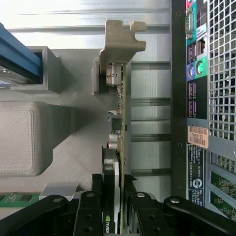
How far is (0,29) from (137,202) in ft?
0.383

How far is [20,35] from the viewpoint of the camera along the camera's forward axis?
0.672 ft

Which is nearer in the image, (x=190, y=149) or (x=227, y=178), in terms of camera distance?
(x=227, y=178)

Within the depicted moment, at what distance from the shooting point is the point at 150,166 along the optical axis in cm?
22.2

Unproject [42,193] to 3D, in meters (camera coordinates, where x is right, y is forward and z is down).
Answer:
(-0.077, 0.192, 0.077)

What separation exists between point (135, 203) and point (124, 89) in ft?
0.238

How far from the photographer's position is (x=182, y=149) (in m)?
0.207

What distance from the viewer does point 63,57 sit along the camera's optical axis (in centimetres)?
20.4

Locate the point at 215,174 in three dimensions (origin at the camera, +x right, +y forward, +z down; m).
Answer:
(0.099, 0.202, 0.058)

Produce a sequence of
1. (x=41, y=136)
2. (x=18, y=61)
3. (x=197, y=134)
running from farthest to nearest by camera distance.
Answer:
(x=197, y=134) → (x=18, y=61) → (x=41, y=136)

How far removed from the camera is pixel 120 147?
14.3 centimetres

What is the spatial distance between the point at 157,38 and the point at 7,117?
192 millimetres

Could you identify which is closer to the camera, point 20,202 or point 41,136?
point 41,136

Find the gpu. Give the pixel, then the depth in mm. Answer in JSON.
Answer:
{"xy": [117, 143], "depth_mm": 147}

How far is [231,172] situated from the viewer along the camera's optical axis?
0.169 meters

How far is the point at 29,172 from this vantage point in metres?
0.068

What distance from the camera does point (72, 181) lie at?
209 mm

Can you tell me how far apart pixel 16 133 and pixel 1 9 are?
206mm
